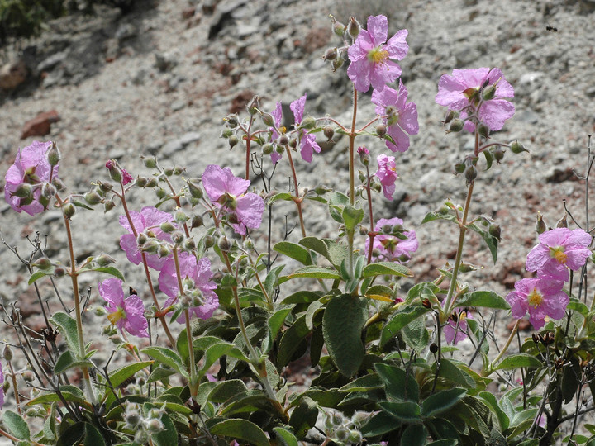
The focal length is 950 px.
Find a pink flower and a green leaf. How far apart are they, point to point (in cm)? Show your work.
Pink flower: at (475, 97), depth: about 51.1 cm
Green leaf: at (345, 331), depth: about 53.5 cm
Difference in the image plane: about 14.6 cm
Depth difference = 53.5 - 51.1 = 2.4 cm
Distance = sqrt(difference in the image plane^2 + depth difference^2) = sqrt(14.6^2 + 2.4^2) = 14.8 cm
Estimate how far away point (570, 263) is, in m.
0.539
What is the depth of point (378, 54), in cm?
54.0
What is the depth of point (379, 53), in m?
0.540
